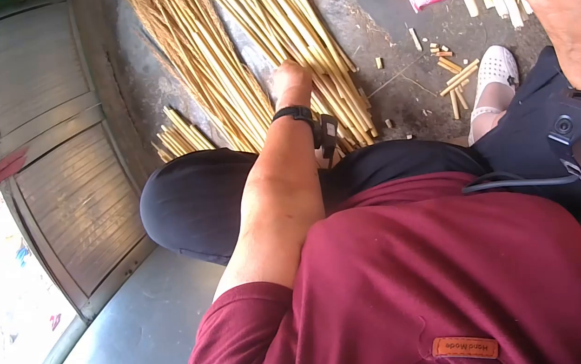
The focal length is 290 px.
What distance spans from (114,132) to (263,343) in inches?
38.78

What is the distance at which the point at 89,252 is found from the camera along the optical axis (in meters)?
0.737

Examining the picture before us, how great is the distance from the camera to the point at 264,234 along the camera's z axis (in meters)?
0.250

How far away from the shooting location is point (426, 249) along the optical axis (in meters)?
0.172

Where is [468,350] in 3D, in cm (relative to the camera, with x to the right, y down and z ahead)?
(9.1, 9.3, 11.2)

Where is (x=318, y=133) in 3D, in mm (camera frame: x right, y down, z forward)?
(43, -75, 434)

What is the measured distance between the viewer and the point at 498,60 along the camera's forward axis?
420 millimetres

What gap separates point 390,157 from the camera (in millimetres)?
352

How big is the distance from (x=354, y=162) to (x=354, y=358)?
0.284 metres

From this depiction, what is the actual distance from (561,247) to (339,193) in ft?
0.881

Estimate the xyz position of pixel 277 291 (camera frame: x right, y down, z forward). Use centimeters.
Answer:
(-1.2, 7.9, 19.9)

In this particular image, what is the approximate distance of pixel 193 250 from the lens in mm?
385

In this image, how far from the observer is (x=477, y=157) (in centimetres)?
31.6

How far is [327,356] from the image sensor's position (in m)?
0.137

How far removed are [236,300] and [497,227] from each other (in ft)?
0.648

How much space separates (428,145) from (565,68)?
241 mm

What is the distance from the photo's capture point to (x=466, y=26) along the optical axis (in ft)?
1.452
